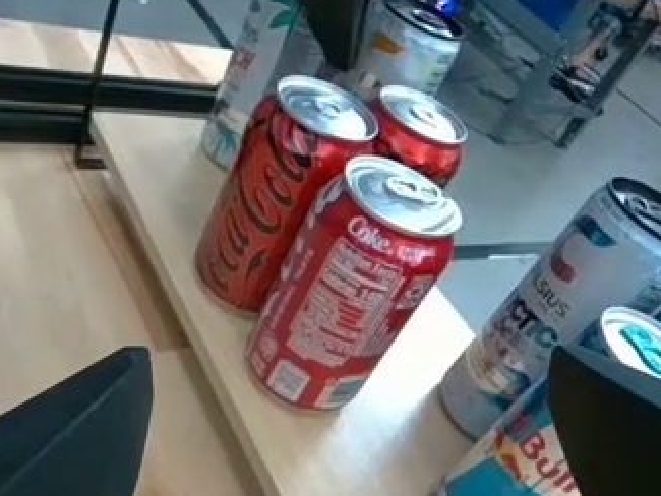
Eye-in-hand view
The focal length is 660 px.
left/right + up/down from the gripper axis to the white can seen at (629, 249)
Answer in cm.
right: 13.4cm / down: 4.0cm
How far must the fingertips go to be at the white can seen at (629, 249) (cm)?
22.8cm
